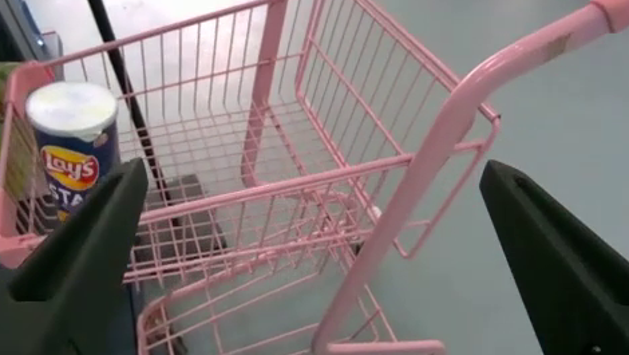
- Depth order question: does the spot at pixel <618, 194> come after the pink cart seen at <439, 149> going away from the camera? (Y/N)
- Y
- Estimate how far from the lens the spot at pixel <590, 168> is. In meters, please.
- 1.544 meters
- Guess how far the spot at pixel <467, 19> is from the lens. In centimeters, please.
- 217.5 centimeters
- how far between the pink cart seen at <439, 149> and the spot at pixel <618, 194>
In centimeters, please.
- 137.6 centimeters
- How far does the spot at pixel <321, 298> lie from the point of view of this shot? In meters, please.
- 1.110 meters
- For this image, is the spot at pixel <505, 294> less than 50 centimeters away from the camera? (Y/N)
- N
